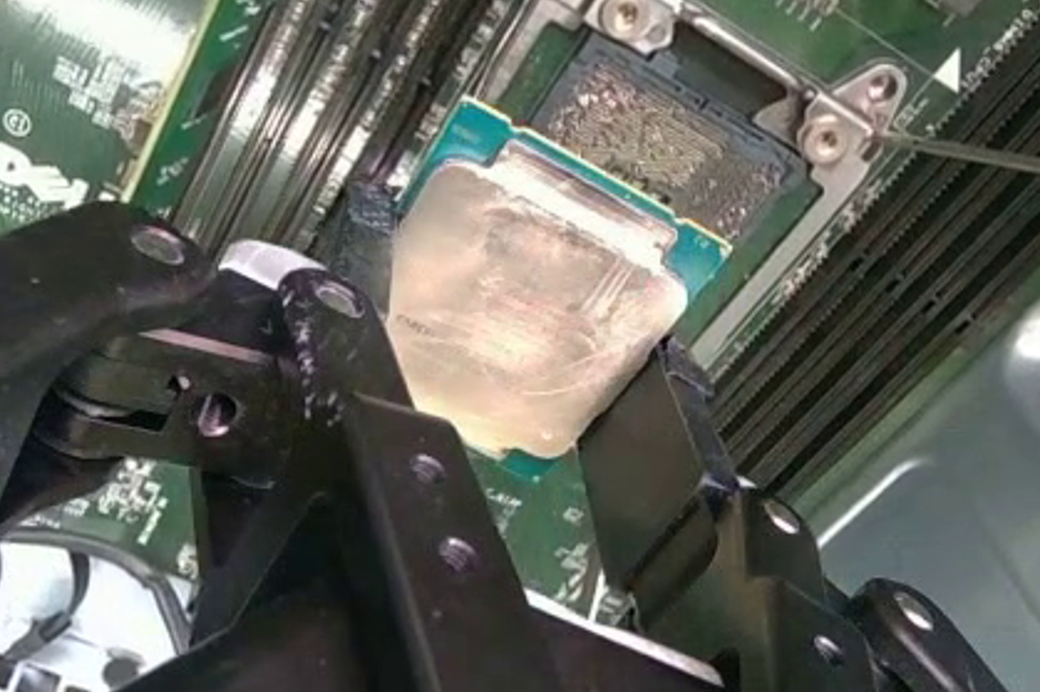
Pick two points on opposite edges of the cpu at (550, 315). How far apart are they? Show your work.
True size: about 4.2 cm
Edges: (397, 227), (638, 366)
Size in the image = sqrt((638 - 397)^2 + (366 - 227)^2) = 278 px
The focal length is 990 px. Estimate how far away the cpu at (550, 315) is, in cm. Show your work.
Depth = focal length * true size / size in the image = 990 * 4.2 / 278 = 15.0 cm
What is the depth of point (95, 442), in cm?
9.8
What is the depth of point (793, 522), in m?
0.12
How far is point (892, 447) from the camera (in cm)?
22.9
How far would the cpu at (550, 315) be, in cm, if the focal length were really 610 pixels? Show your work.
Depth = focal length * true size / size in the image = 610 * 4.2 / 278 = 9.2 cm
